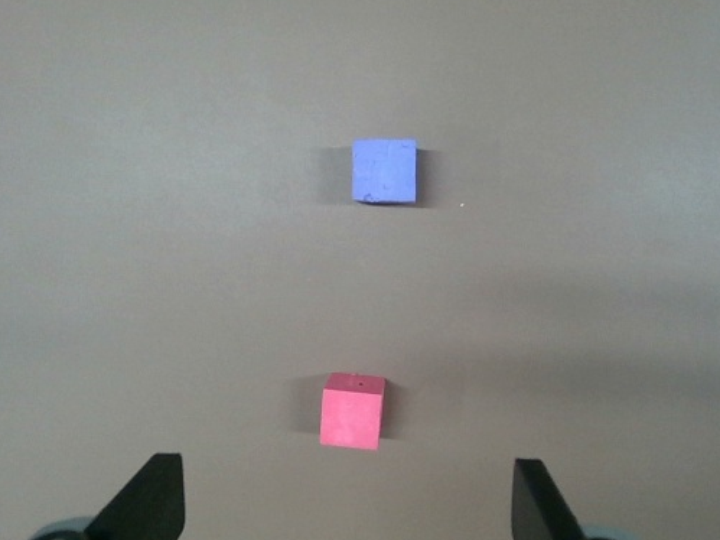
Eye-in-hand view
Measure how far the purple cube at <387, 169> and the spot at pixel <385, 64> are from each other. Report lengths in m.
0.126 m
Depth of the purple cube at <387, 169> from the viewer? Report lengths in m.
0.542 m
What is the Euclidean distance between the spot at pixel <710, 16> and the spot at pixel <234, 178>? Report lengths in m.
0.519 m
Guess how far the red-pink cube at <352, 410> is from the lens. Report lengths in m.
0.565 m
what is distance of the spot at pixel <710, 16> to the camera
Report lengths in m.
0.551 m
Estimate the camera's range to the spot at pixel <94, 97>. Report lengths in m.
0.617 m
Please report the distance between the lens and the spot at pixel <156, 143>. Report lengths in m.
0.616 m
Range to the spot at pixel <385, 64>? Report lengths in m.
0.585 m
